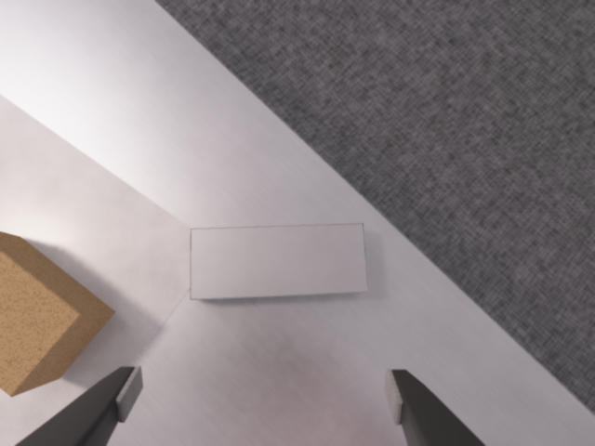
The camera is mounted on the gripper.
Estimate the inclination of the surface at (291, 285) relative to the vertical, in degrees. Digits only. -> 90
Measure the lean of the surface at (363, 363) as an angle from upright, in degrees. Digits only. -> 90
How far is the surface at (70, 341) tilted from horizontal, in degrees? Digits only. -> 90
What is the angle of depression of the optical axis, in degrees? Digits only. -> 79
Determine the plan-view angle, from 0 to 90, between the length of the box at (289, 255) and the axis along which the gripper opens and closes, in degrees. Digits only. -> 3
